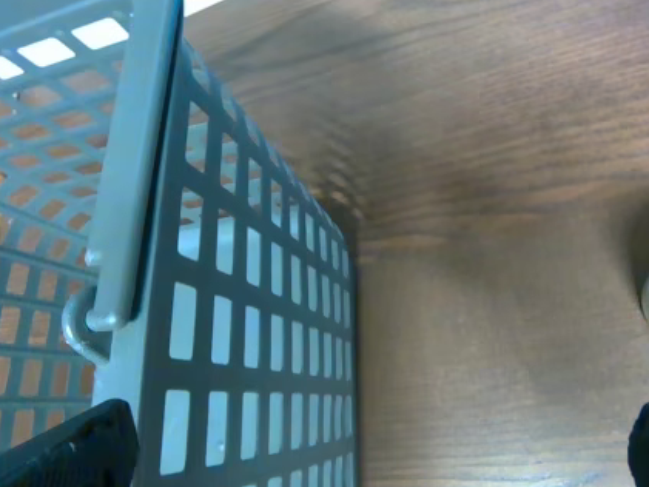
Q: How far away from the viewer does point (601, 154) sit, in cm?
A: 35.5 centimeters
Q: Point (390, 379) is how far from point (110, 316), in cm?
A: 27.9 centimeters
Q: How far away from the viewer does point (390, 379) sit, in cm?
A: 37.6 centimeters
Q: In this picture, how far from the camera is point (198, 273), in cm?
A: 18.8 centimeters
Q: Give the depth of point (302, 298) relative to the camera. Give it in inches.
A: 10.9 inches
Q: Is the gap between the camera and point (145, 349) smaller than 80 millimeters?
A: nope
